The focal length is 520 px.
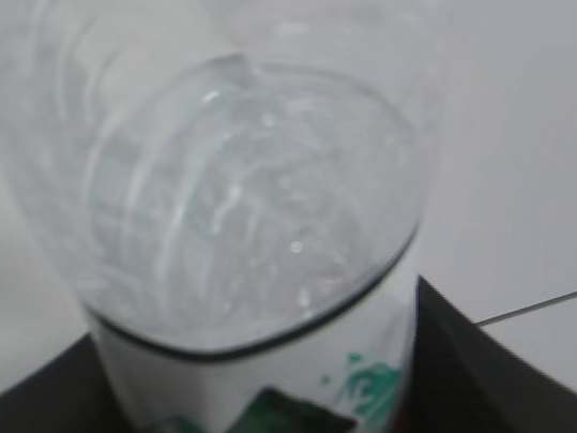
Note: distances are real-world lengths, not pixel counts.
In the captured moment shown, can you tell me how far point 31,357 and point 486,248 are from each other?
0.952 ft

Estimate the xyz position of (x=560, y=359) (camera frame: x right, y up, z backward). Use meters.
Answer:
(0.192, -0.101, -0.382)

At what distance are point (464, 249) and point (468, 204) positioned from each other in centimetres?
3.4

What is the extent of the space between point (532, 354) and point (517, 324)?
2.3cm

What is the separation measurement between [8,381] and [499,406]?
0.210 meters

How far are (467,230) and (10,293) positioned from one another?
28.4 cm

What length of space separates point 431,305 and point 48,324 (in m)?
0.205

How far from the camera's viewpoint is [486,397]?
0.071 meters

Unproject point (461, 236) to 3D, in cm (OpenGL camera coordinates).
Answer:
(12.2, -1.4, -37.4)

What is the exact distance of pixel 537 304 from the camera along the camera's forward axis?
37.9cm

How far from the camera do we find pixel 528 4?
1.038 feet

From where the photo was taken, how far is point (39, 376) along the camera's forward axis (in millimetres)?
79

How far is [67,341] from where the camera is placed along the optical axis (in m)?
0.253

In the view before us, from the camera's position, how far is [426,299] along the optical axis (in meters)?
0.100

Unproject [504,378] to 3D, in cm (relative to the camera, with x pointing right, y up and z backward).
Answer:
(3.0, -2.3, -7.6)

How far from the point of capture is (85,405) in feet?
0.232

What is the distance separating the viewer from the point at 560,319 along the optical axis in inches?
14.92

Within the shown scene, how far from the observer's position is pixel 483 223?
0.367 meters
